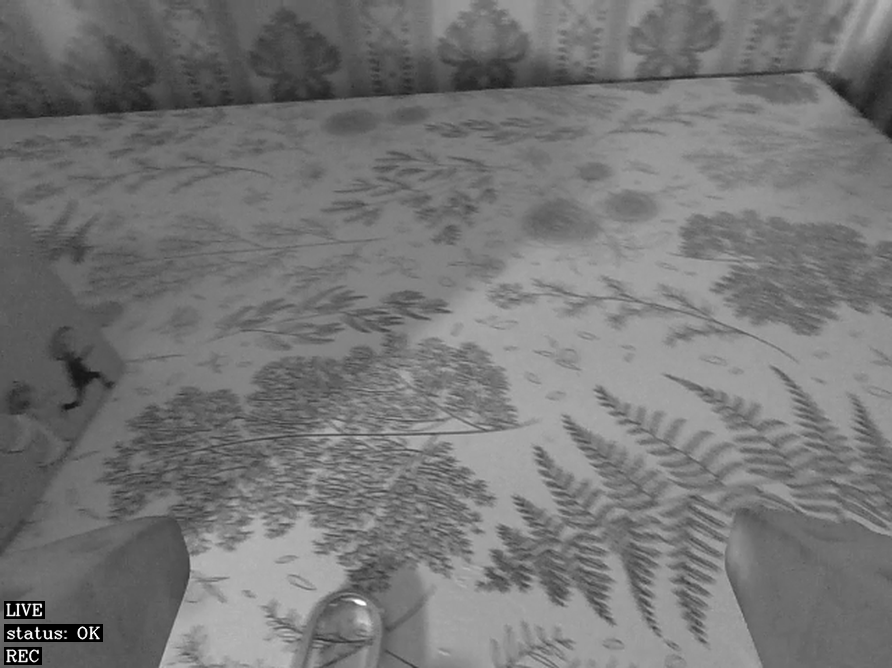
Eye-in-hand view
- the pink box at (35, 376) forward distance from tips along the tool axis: 9.7 cm
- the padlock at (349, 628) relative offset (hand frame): 3.1 cm to the left, then 7.6 cm down, then 3.9 cm forward
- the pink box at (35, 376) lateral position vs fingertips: 14.7 cm to the left
